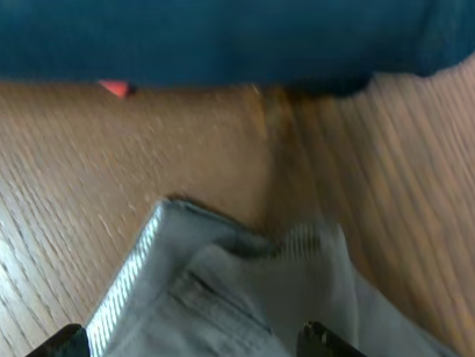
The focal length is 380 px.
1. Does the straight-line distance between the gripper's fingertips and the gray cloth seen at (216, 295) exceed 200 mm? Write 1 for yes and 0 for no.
0
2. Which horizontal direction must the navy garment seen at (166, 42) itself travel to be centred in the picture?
right
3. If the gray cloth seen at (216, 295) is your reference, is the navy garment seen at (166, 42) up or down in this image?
up
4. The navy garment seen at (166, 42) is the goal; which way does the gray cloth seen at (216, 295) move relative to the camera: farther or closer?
closer
